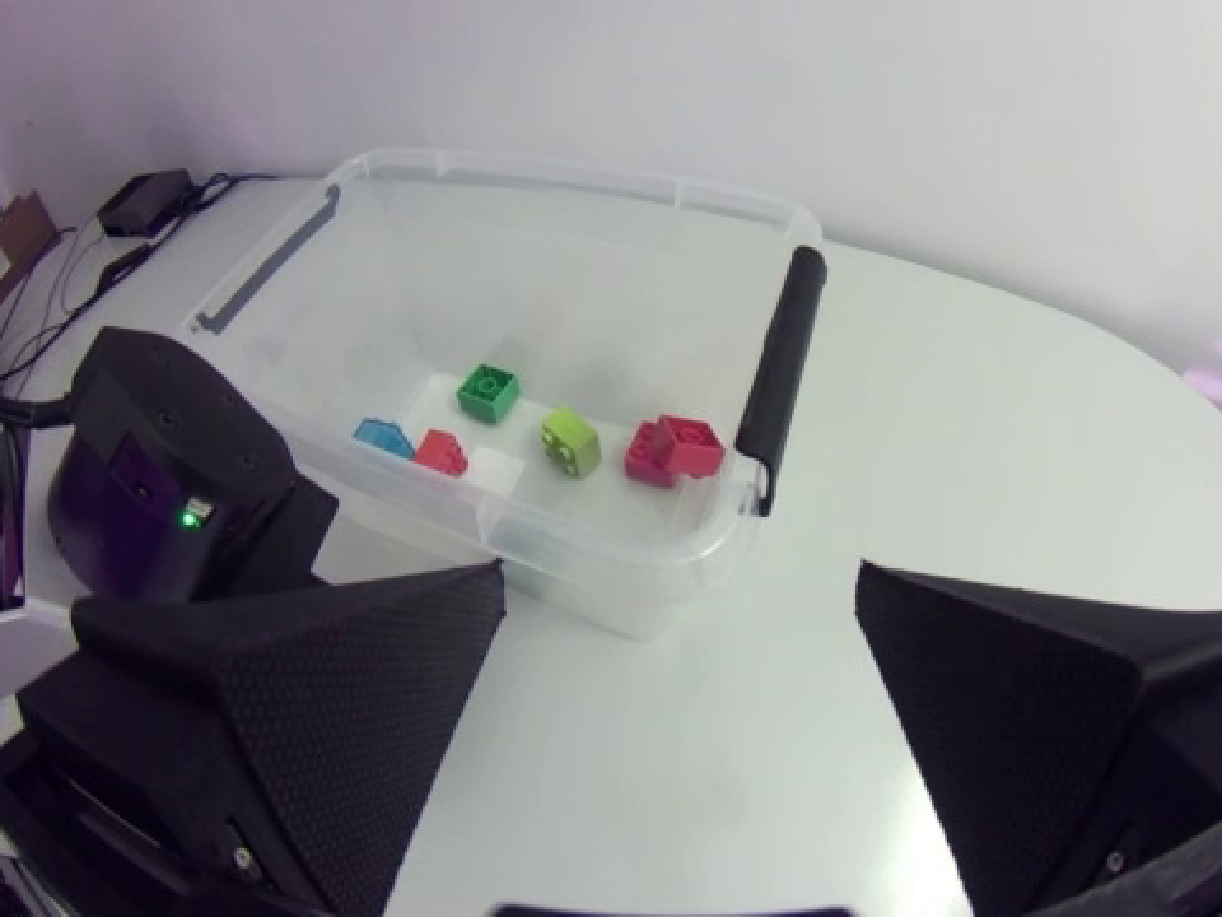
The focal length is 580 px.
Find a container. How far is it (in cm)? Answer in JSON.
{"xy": [622, 284], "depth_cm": 29.9}
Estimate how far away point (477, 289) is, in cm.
32.8
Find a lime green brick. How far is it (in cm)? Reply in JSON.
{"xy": [566, 431], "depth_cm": 34.7}
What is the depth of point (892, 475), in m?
0.375
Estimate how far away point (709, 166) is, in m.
0.519
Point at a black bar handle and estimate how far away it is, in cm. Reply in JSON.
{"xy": [770, 406], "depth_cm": 18.2}
